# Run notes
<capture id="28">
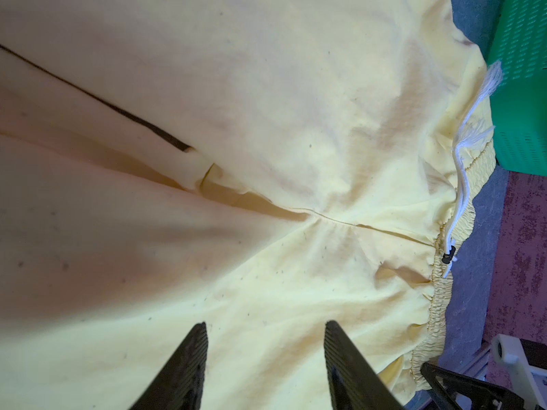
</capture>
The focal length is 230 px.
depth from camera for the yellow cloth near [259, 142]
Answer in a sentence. It's about 14 centimeters away.
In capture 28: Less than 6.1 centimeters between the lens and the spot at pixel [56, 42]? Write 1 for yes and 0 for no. 0
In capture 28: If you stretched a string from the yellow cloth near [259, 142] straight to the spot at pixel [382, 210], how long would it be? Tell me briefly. About 13 centimeters, straight-line.
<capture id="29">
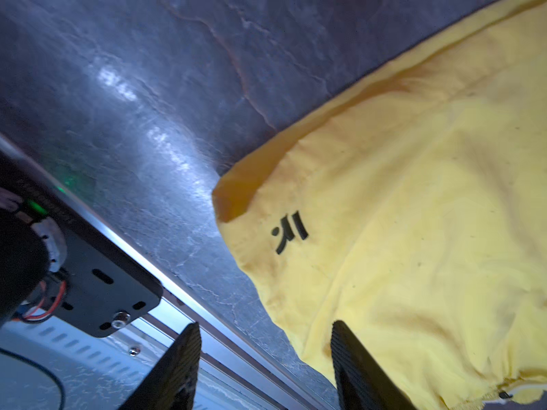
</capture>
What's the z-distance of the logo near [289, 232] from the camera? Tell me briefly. Looks like 17 centimeters.
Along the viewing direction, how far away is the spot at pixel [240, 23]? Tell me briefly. Roughly 11 centimeters.
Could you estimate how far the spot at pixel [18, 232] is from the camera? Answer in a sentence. It's 12 centimeters away.
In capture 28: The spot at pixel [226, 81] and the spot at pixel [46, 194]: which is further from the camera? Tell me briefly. Looks like the spot at pixel [226, 81].
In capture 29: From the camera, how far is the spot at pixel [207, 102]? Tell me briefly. Roughly 13 centimeters.
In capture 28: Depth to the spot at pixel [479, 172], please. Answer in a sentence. The spot at pixel [479, 172] sits about 33 centimeters away.
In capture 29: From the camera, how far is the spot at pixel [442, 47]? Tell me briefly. Close to 13 centimeters.
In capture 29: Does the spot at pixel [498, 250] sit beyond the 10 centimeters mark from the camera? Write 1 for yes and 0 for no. 1
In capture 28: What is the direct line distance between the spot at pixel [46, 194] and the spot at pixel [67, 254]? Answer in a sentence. They're about 3 centimeters apart.
